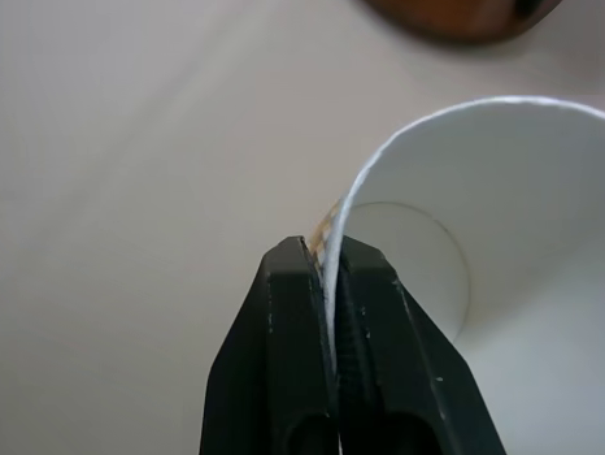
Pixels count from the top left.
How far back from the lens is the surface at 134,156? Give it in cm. 17.1 cm.
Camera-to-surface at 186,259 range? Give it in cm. 17.1 cm.
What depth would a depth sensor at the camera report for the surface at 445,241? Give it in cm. 14.6 cm.
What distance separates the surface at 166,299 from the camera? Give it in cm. 16.9 cm.
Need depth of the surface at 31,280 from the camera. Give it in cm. 16.1 cm.
